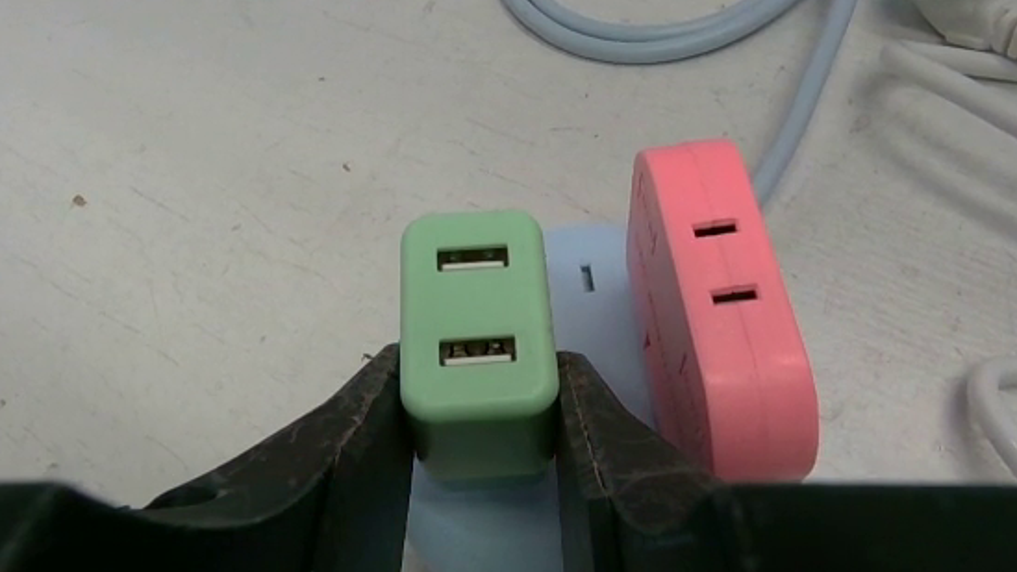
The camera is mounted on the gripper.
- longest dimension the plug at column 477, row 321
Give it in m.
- roughly 0.051 metres
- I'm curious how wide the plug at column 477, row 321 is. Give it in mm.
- roughly 25 millimetres
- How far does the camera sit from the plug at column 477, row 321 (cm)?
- roughly 12.1 centimetres
